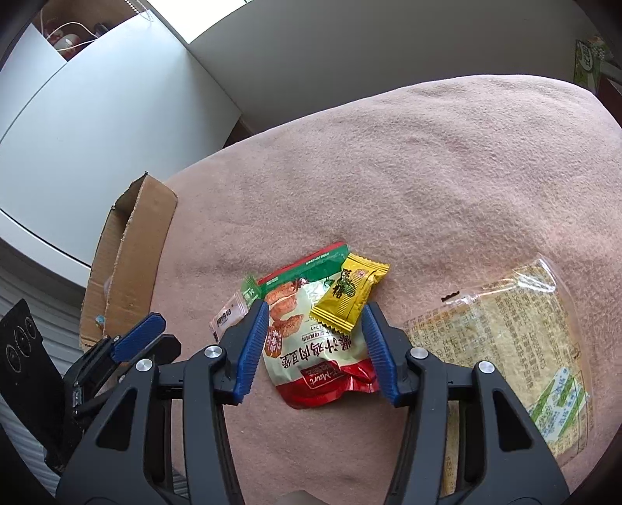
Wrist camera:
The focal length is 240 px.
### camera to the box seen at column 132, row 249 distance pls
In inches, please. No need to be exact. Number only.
9

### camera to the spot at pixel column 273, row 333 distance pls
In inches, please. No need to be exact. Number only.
6

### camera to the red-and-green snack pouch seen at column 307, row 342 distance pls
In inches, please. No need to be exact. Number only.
5

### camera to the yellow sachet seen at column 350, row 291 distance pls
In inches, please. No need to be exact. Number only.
5

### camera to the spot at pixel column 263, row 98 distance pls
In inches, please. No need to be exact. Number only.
25

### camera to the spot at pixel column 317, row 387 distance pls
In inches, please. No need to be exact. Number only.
5

